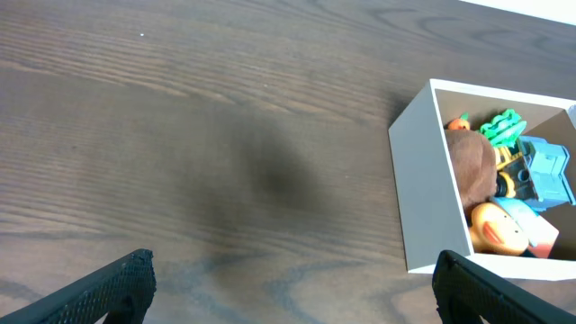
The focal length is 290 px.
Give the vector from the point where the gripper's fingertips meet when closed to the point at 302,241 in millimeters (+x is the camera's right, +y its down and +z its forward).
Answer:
(15, 51, 218)

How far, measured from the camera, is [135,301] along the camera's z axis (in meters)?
0.086

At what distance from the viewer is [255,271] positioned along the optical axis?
0.292m

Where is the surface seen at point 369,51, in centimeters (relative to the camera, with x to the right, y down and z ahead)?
(12.7, -17.9, 46.8)

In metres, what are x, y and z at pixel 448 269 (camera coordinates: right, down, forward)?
(0.050, 0.034, 0.091)

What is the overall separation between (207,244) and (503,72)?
55.7 centimetres

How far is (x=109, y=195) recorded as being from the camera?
0.300 meters

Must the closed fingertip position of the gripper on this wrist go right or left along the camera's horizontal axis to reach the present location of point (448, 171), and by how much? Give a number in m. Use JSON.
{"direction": "right", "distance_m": 0.147}

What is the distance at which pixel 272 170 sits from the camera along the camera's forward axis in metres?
0.345

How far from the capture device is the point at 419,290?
31.2 cm

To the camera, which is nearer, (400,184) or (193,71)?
(400,184)

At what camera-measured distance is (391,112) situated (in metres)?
0.419

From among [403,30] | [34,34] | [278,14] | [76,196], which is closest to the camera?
[76,196]

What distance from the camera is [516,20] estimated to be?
0.587 m

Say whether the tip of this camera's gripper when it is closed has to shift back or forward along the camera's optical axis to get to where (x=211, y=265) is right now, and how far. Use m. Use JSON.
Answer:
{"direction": "forward", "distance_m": 0.192}

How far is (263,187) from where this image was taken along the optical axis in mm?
334

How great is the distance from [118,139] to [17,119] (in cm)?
10.9

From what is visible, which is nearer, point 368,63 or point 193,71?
point 193,71

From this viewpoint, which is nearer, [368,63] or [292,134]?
[292,134]

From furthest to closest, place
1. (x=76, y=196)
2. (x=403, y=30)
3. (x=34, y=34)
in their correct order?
(x=403, y=30) → (x=34, y=34) → (x=76, y=196)

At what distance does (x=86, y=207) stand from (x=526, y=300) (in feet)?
1.125

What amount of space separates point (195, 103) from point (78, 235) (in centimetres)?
19.0

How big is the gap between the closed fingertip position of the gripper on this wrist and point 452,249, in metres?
0.217

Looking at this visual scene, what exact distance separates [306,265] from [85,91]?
0.331m

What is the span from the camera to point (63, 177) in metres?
0.300

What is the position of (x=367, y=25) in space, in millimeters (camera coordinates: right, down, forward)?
(132, -235, 498)

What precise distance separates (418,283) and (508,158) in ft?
0.583
